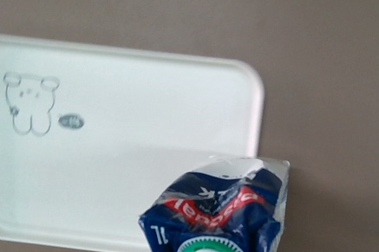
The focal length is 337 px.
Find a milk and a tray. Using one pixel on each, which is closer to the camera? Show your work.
Milk: pixel (218, 214), depth: about 14.2 cm
Tray: pixel (132, 162), depth: about 35.9 cm
Compare the depths: 14.2 < 35.9
Answer: milk
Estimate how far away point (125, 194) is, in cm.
36.5
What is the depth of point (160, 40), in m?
0.339
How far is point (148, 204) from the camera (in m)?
0.366
